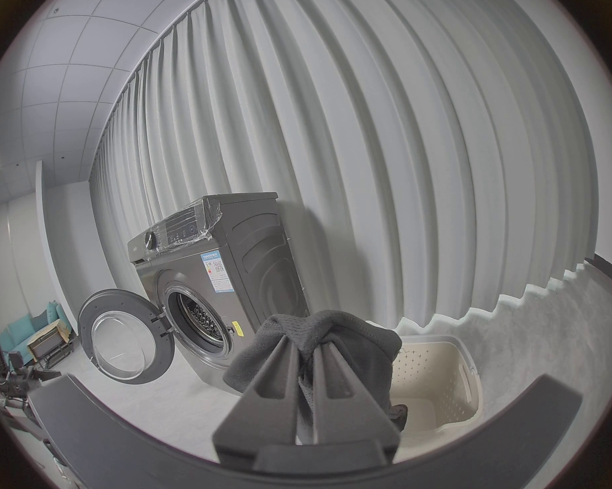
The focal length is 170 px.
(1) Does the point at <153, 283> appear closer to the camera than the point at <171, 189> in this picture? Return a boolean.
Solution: True
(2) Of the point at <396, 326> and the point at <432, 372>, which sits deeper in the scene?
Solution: Of the point at <396, 326> and the point at <432, 372>, the camera is farther from the point at <396, 326>.
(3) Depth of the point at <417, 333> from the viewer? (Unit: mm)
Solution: The range from the camera to the point at <417, 333> is 760 millimeters.
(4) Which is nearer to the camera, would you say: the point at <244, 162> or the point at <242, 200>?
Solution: Checking the point at <244, 162> against the point at <242, 200>, the one with less depth is the point at <242, 200>.
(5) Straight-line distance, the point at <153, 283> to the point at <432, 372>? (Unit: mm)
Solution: The distance from the point at <153, 283> to the point at <432, 372> is 1043 millimeters.
